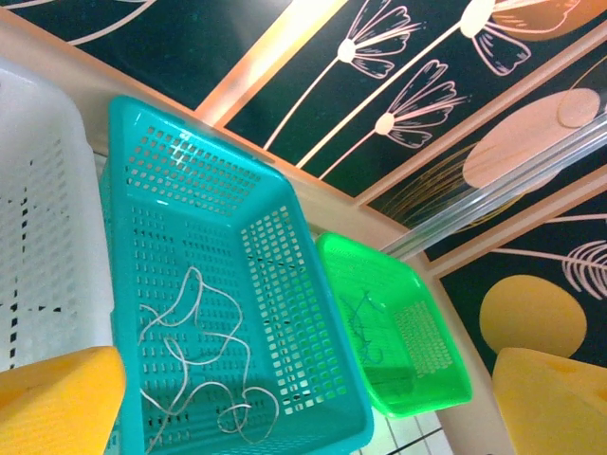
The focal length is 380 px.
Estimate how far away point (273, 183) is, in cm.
51.8
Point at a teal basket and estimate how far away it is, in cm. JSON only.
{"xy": [188, 199], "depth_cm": 47.9}
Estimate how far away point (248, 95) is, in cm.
43.4
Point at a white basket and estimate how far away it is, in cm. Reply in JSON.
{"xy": [55, 284], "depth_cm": 24.2}
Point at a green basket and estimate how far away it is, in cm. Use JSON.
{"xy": [408, 355], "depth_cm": 73.9}
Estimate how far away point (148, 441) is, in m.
0.306
